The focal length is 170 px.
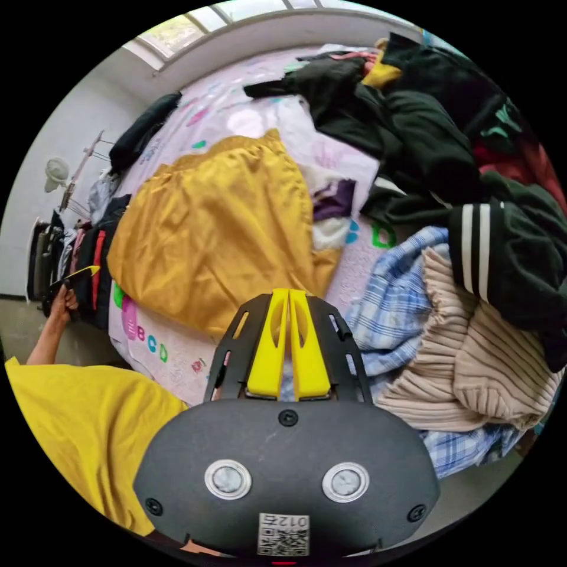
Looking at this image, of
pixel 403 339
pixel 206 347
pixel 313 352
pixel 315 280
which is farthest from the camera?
pixel 206 347

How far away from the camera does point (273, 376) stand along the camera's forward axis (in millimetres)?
62

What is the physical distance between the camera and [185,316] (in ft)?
0.82

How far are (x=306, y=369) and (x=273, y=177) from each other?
0.854 ft

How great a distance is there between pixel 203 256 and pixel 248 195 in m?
0.11

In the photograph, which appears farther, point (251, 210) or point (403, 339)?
point (251, 210)

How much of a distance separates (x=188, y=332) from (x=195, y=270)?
0.419ft

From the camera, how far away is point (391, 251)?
0.551 ft

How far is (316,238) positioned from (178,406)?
41.1 centimetres

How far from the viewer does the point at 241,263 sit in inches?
8.99

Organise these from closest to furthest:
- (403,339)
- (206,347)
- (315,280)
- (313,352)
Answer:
(313,352) → (403,339) → (315,280) → (206,347)

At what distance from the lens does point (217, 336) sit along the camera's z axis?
26.7 cm

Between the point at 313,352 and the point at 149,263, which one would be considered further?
the point at 149,263

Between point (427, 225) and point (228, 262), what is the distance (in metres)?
0.27

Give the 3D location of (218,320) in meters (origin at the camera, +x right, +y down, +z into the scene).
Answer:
(-0.102, 0.046, 0.237)

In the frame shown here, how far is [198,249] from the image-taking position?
23.5 centimetres

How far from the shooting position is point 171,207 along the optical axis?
0.28 meters

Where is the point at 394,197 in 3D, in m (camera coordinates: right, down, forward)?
(0.157, -0.133, 0.188)

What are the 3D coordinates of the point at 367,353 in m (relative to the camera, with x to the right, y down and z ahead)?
(0.092, 0.072, 0.168)

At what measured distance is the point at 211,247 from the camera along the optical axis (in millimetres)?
232

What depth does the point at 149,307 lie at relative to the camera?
0.28 m

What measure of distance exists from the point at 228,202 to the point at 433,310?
0.957ft

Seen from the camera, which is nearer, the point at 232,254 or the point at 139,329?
the point at 232,254
